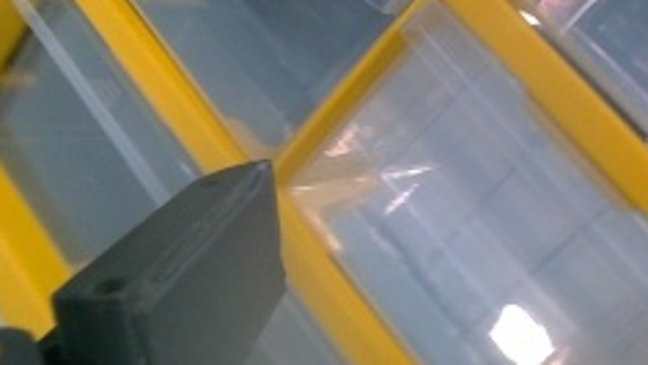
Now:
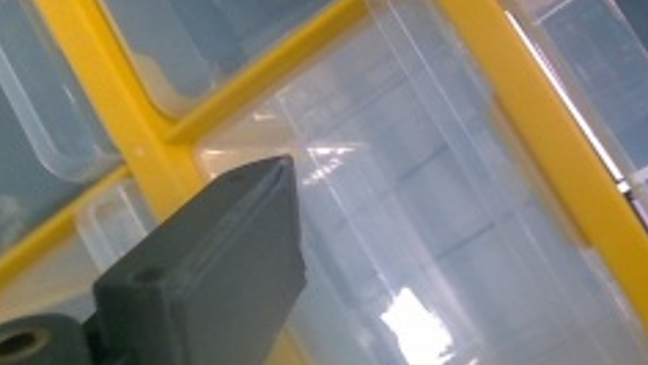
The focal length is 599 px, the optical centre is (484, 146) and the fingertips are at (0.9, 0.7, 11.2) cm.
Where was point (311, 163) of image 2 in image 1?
[390, 189]
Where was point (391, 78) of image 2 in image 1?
[443, 98]
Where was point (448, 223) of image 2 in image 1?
[535, 236]
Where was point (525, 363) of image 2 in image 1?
[613, 337]
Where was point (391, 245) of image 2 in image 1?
[487, 266]
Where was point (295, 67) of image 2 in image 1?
[355, 103]
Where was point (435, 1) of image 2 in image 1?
[462, 22]
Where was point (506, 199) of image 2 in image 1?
[579, 206]
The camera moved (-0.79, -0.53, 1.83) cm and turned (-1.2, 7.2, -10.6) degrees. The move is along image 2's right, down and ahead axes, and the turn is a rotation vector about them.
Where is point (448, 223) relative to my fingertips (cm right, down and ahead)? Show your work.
In image 1: (535, 236)
Lens distortion: small
Corrected for the turn = (535, 236) rotated by (1.2, -7.2, 10.6) degrees = (444, 224)
Parallax in x = 444 - 448 = -4 px, too small to triangulate
Estimated depth: about 15.1 cm
Right of the camera = (x - centre x) * depth / focal length = (448 - 484) * 15.1 / 599 = -0.9 cm
Down from the camera = (y - centre y) * depth / focal length = (223 - 146) * 15.1 / 599 = 1.9 cm
Offset = (right, down, depth) - fingertips = (-0.9, 1.9, 15.1) - (0.9, 0.7, 11.2) = (-1.8, 1.2, 3.9) cm
If I closed now, would that point be between the fingertips? no
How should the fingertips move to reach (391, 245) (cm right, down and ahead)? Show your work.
In image 1: (487, 266)
Lens distortion: small
Corrected for the turn = (487, 266) rotated by (1.2, -7.2, 10.6) degrees = (391, 246)
Parallax in y = 246 - 245 = 1 px, too small to triangulate
Estimated depth: about 15.5 cm
Right of the camera = (x - centre x) * depth / focal length = (391 - 484) * 15.5 / 599 = -2.4 cm
Down from the camera = (y - centre y) * depth / focal length = (245 - 146) * 15.5 / 599 = 2.6 cm
Offset = (right, down, depth) - fingertips = (-2.4, 2.6, 15.5) - (0.9, 0.7, 11.2) = (-3.3, 1.9, 4.3) cm
If I closed now, would that point be between the fingertips? no
